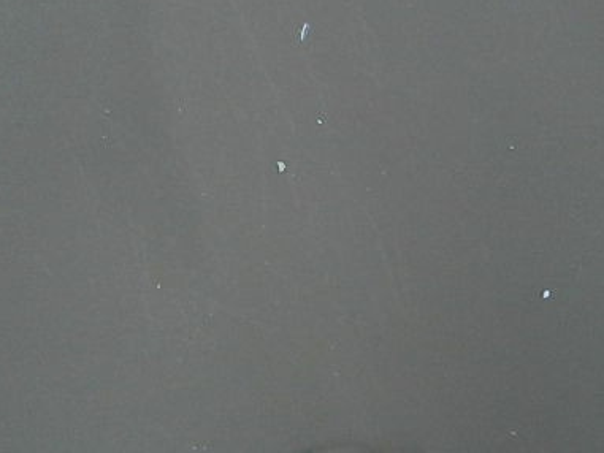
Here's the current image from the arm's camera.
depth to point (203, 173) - 304 millimetres
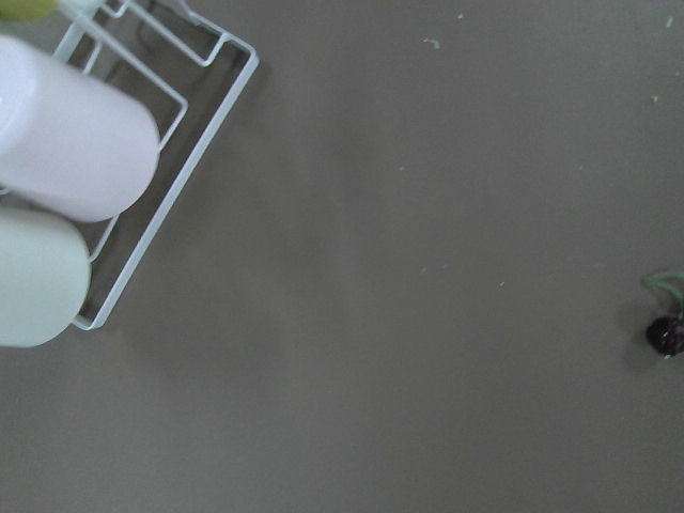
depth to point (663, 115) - 361 millimetres
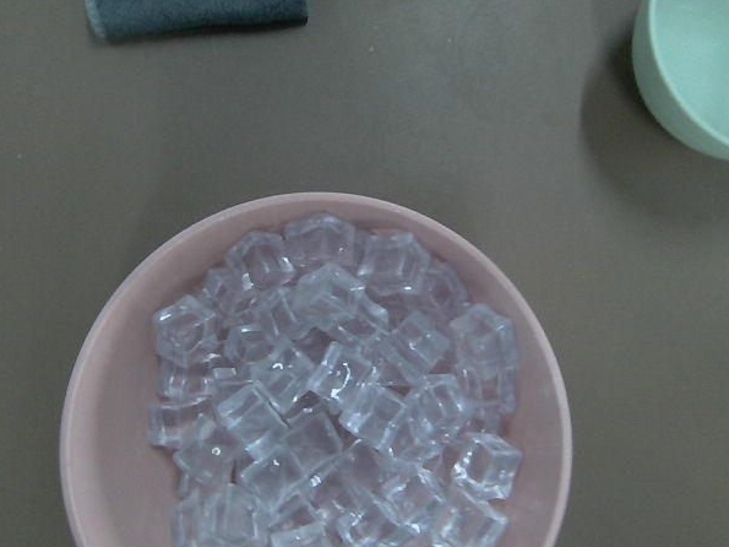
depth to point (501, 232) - 329 millimetres
